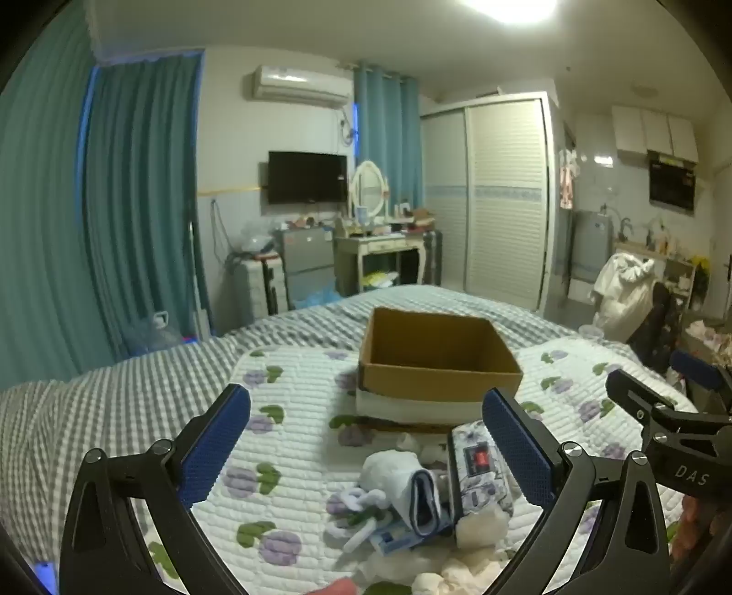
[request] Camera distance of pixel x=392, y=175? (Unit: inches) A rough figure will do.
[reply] 102 in
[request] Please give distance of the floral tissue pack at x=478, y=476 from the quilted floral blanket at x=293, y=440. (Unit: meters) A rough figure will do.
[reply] 0.24 m
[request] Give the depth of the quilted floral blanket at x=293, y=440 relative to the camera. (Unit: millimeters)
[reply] 342 mm
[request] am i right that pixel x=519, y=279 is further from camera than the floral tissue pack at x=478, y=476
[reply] yes
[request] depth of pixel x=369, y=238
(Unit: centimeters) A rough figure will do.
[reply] 220 cm
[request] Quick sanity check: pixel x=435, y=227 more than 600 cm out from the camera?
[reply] no
